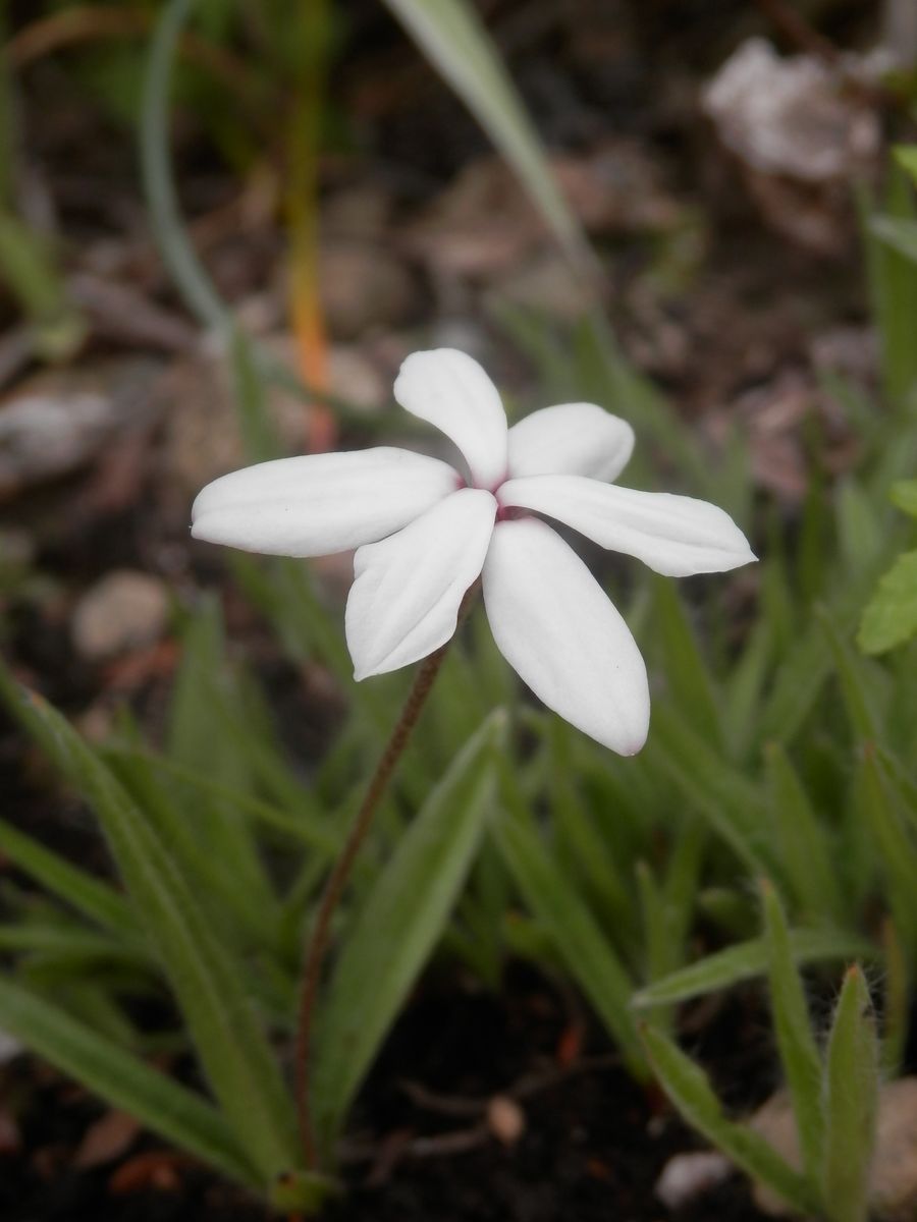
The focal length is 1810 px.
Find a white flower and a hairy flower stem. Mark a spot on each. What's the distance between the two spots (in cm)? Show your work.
White flower: at (485, 539), depth ≈ 9.6 cm
Hairy flower stem: at (340, 884), depth ≈ 11.4 cm
Difference in the image plane ≈ 2.3 cm
Depth difference = 11.4 - 9.6 = 1.8 cm
Straight-line distance = √(difference in the image plane² + depth difference²) = √(2.3² + 1.8²) = 2.9 cm
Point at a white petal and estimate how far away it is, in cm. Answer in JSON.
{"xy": [320, 500], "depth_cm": 9.8}
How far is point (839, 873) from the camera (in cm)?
13.8
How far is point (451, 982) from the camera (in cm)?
15.3
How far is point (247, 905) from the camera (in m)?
0.14
